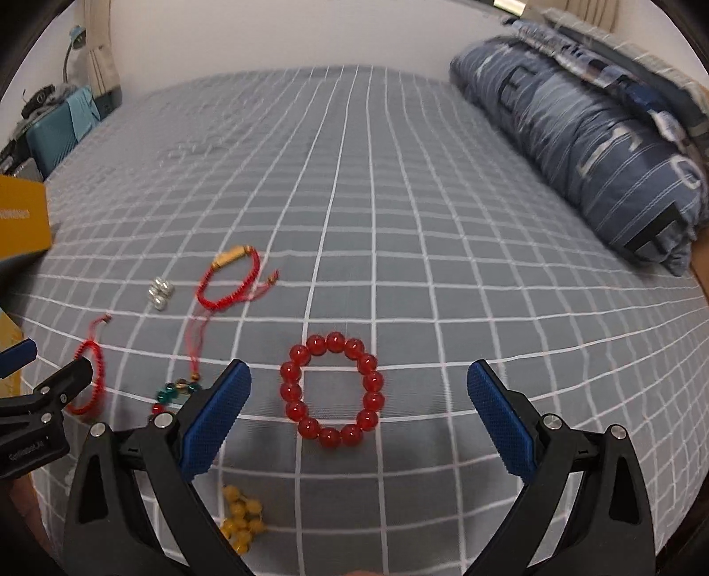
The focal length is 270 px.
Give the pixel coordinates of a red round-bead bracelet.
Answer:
(331, 390)

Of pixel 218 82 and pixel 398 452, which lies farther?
pixel 218 82

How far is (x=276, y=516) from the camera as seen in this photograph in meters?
0.112

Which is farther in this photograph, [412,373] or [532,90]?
[532,90]

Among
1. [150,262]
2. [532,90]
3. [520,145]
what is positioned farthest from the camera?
[520,145]

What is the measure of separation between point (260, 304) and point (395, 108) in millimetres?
635

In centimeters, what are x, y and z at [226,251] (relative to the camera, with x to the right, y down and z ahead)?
(-13.1, -3.6, 23.9)

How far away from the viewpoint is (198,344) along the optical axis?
17.4 centimetres

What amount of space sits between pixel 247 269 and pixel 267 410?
126 mm

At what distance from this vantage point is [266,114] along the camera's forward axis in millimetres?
527

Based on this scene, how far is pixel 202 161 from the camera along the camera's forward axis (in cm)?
37.4

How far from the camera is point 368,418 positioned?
0.156m

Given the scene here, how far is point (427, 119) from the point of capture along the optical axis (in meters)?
0.572

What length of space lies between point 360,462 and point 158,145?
0.707 meters

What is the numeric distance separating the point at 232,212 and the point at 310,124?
0.338 m

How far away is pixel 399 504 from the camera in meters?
0.125

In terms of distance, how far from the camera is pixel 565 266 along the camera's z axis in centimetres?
26.9

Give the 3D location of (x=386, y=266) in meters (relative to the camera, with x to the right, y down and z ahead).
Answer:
(0.022, -0.020, 0.243)
